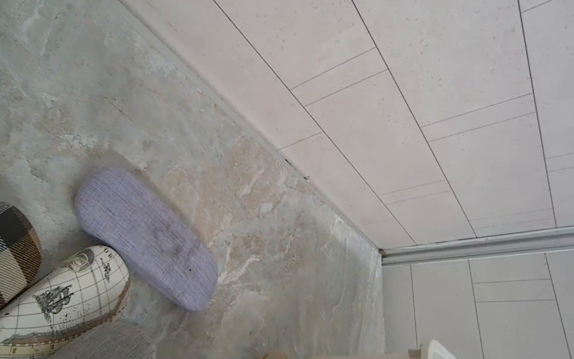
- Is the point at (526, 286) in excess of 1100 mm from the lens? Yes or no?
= No.
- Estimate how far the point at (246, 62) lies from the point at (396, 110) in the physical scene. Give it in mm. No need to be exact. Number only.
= 214
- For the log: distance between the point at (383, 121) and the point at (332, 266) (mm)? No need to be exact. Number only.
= 248
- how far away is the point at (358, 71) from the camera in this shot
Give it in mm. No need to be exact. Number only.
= 458
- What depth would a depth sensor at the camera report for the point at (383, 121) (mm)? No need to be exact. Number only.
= 529
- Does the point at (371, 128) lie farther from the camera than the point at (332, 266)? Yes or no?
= No.
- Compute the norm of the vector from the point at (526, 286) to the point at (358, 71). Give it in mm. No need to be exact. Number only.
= 564
